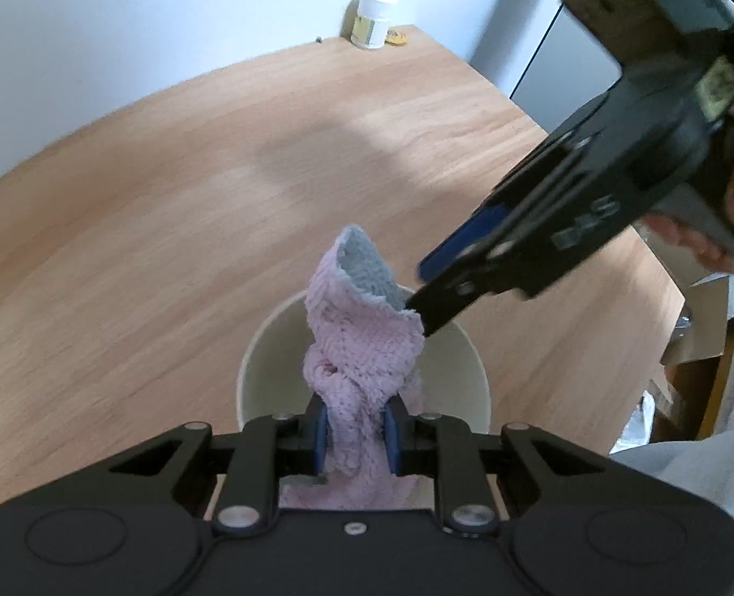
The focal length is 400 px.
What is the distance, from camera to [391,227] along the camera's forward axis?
300 mm

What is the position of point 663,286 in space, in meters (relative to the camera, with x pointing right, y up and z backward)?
(0.330, 0.016, -0.370)

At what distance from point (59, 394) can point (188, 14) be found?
309 mm

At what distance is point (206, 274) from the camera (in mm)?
250

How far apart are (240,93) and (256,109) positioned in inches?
1.14

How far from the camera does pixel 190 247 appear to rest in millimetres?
255

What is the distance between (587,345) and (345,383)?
0.835 ft

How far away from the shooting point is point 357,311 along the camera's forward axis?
14.3 centimetres

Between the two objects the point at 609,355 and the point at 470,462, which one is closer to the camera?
the point at 470,462

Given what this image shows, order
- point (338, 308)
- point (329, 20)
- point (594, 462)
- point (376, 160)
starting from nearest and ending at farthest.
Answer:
1. point (594, 462)
2. point (338, 308)
3. point (376, 160)
4. point (329, 20)

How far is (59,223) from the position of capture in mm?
236

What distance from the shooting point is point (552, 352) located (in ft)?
0.956

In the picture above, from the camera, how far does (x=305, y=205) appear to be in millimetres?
291

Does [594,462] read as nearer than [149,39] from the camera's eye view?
Yes

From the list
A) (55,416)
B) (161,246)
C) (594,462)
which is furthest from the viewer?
(161,246)

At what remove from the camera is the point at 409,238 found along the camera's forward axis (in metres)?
0.300

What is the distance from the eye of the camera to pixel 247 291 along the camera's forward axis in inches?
9.91

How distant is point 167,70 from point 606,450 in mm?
494

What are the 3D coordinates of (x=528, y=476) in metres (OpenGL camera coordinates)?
(0.034, -0.037, -0.075)

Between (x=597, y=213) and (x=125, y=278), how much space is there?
0.259 m

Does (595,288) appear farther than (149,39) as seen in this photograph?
Yes

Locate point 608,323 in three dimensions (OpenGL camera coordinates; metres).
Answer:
(0.217, -0.021, -0.321)

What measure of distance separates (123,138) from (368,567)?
13.87 inches
